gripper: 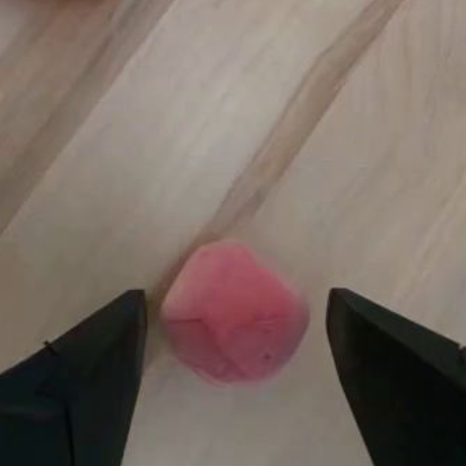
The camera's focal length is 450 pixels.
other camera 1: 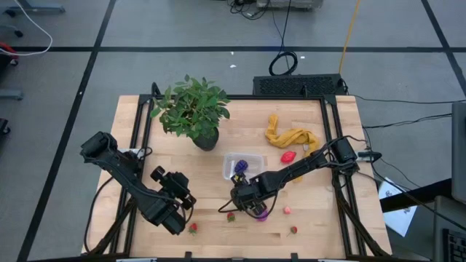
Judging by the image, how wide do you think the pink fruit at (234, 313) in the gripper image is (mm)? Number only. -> 37
